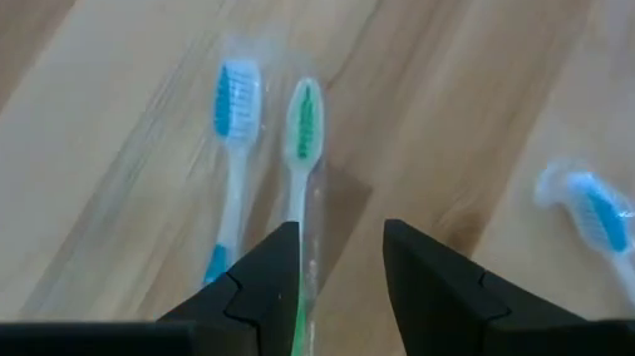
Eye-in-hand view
For the TCP to aim directly at the toothbrush at pixel column 237, row 98, the required in-plane correction is 35 mm to the left and 27 mm up.
Along the tool axis, the toothbrush at pixel column 237, row 98 sits beyond the tool tip by 45 mm.
